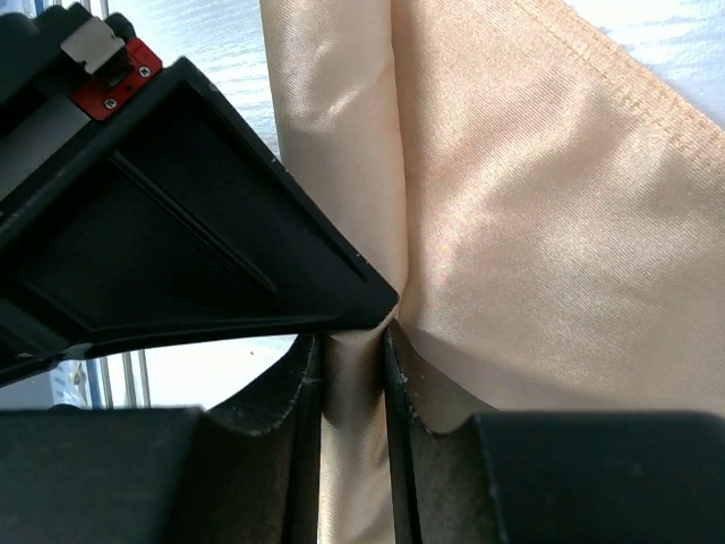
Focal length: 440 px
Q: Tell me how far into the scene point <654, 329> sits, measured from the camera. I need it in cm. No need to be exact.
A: About 11 cm
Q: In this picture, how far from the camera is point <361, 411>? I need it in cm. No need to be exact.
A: About 14 cm
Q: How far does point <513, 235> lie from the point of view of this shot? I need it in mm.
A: About 124 mm
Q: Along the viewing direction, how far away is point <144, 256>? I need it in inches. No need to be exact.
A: About 4 in
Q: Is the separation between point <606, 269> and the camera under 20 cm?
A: Yes
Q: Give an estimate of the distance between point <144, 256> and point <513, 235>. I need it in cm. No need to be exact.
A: About 10 cm
